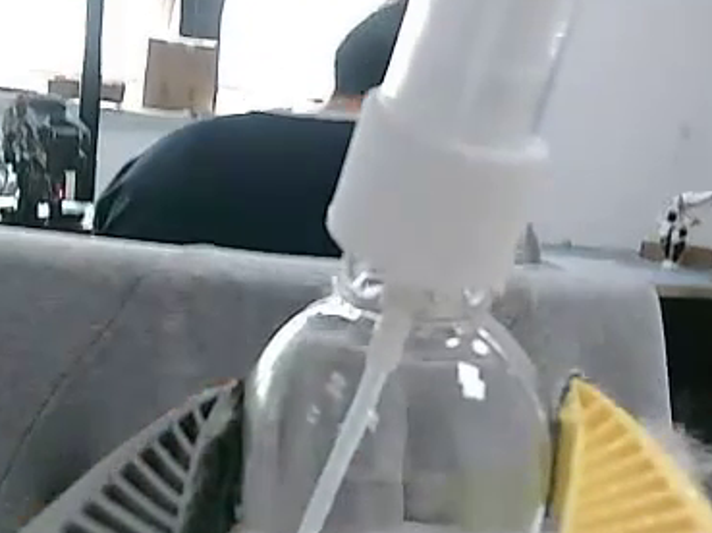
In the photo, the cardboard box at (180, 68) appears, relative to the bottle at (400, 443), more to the left.
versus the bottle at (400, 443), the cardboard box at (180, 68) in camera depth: farther
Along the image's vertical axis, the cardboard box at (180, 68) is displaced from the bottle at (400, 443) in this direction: up.
